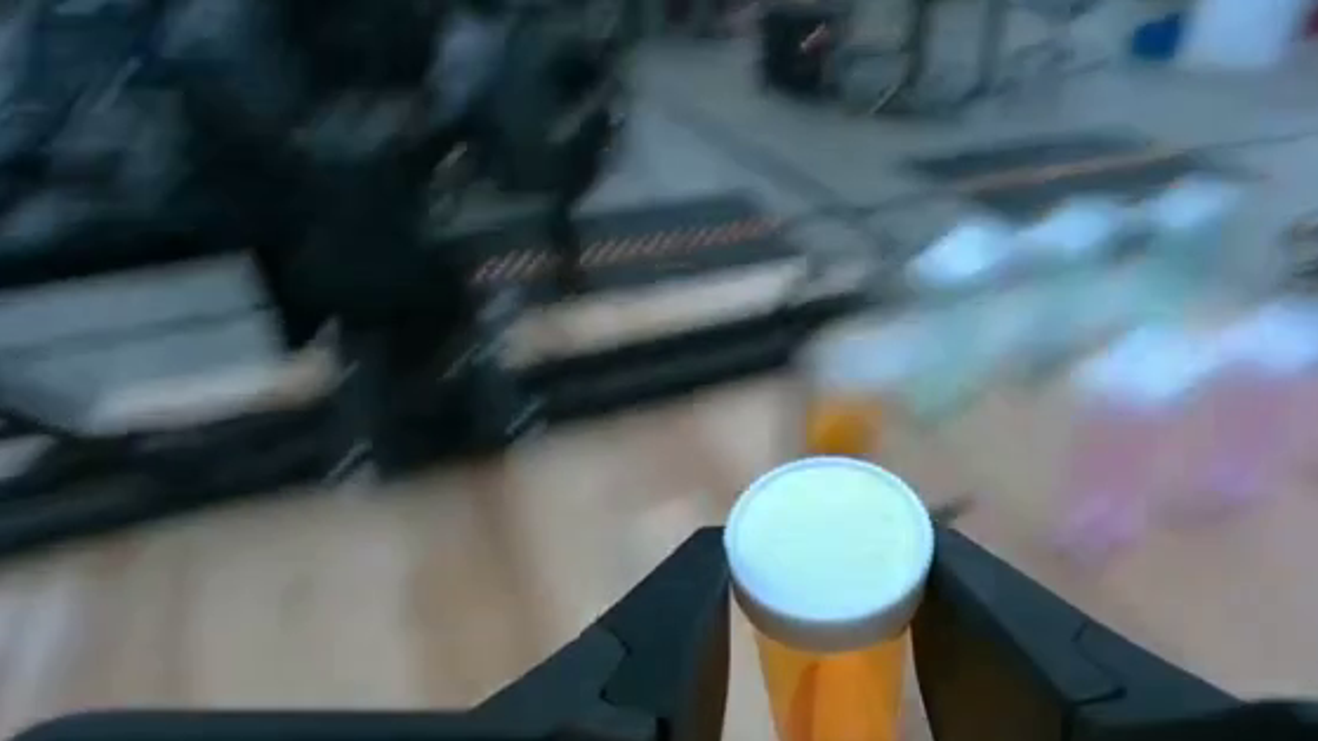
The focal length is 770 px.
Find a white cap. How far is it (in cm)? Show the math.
Pixel: (828, 527)
Endpoints: (727, 554), (932, 554)
Apparent size = 932 - 727 = 205 px
Actual size: about 2.5 cm
Depth = focal length * actual size / apparent size = 770 * 2.5 / 205 = 9.4 cm
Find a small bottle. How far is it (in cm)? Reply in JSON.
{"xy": [1137, 381], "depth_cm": 20.2}
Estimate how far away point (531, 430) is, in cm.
51.9
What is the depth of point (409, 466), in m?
0.486
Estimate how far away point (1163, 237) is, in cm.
30.2
